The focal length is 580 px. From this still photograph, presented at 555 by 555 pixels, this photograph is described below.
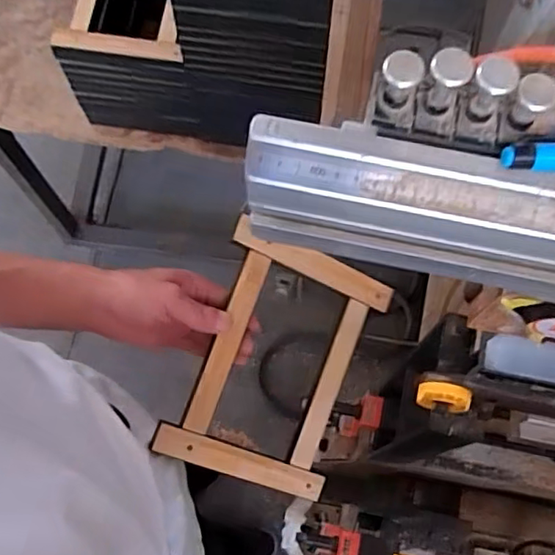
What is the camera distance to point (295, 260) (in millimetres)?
577

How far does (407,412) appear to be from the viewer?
752 millimetres

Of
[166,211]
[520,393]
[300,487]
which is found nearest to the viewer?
[520,393]

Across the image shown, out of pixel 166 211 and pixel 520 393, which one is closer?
pixel 520 393

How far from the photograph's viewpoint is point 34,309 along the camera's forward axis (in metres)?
0.508

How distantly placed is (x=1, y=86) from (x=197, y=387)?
775mm

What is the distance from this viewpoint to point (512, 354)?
1.691ft

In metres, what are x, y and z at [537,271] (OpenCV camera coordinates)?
(0.153, 0.000, 0.341)

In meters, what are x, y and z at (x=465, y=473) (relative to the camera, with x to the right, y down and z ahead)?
(0.331, 0.350, 0.965)

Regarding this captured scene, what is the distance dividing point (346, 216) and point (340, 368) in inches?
12.21

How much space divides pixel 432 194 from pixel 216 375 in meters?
0.308

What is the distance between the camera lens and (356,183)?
30.6 cm

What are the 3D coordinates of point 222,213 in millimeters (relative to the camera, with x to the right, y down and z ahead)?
(-165, -174, 1816)

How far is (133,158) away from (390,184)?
1644 mm

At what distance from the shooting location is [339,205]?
0.314m

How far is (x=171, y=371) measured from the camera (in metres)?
1.425

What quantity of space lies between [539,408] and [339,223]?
1.064 ft

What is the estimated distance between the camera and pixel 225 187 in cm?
184.1

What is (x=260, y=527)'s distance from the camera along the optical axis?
1.367m

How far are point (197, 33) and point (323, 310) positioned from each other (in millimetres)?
922

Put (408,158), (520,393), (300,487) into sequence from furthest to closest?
(300,487) → (520,393) → (408,158)
